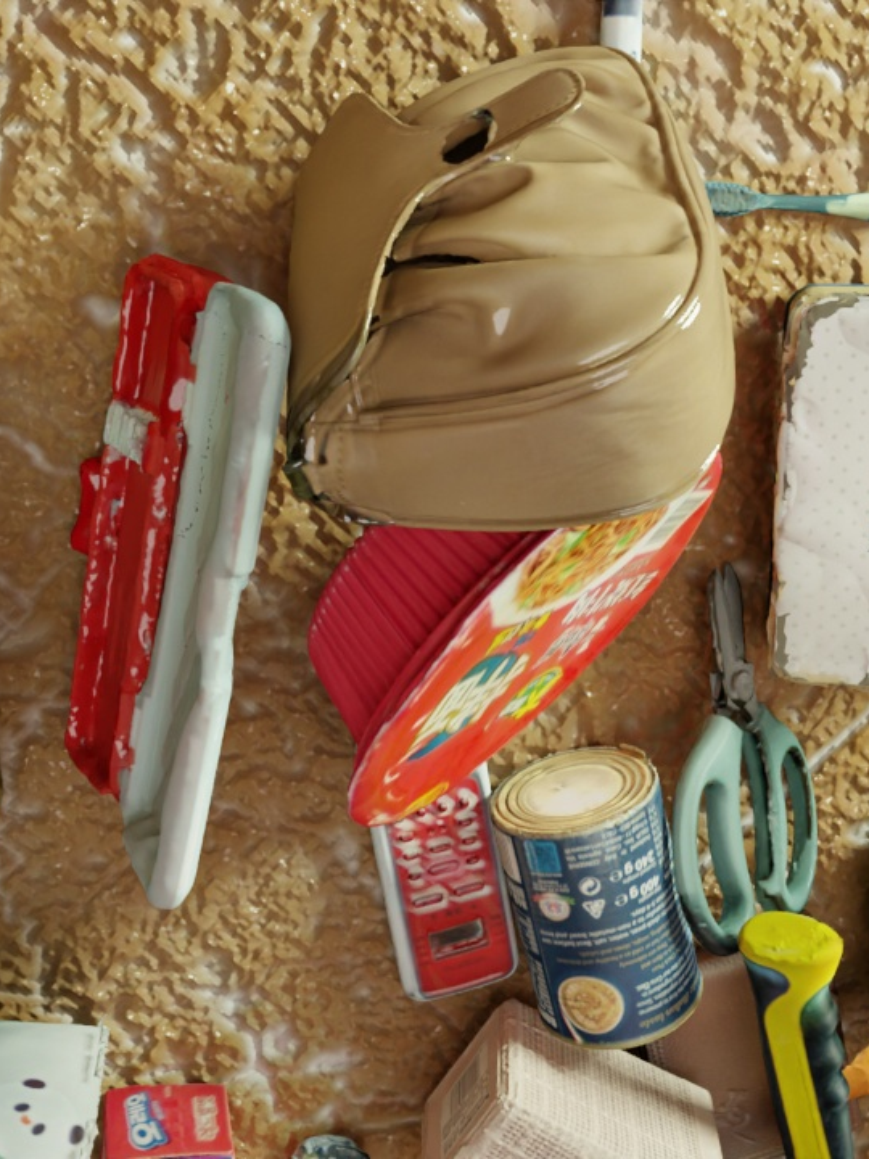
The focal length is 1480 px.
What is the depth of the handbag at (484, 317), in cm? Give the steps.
Opposite edges: (523, 54), (520, 531)
True span parallel to the image plane ≈ 15.8 cm
Span in pixels = √((523 − 520)² + (531 − 54)²) = 477 px
Depth = focal length × true span / span in pixels = 1480 × 15.8 / 477 = 49.0 cm
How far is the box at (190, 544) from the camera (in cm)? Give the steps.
Opposite edges: (252, 288), (145, 890)
True span parallel to the image plane ≈ 21.4 cm
Span in pixels = √((252 − 145)² + (890 − 288)²) = 611 px
Depth = focal length × true span / span in pixels = 1480 × 21.4 / 611 = 51.8 cm
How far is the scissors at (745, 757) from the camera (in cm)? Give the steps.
Opposite edges: (725, 563), (723, 955)
True span parallel to the image plane ≈ 17.1 cm
Span in pixels = √((725 − 723)² + (955 − 563)²) = 392 px
Depth = focal length × true span / span in pixels = 1480 × 17.1 / 392 = 64.6 cm
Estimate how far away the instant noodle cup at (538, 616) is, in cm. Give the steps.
Opposite edges: (312, 618), (691, 538)
True span parallel to the image plane ≈ 14.7 cm
Span in pixels = √((691 − 312)² + (618 − 538)²) = 387 px
Depth = focal length × true span / span in pixels = 1480 × 14.7 / 387 = 56.2 cm
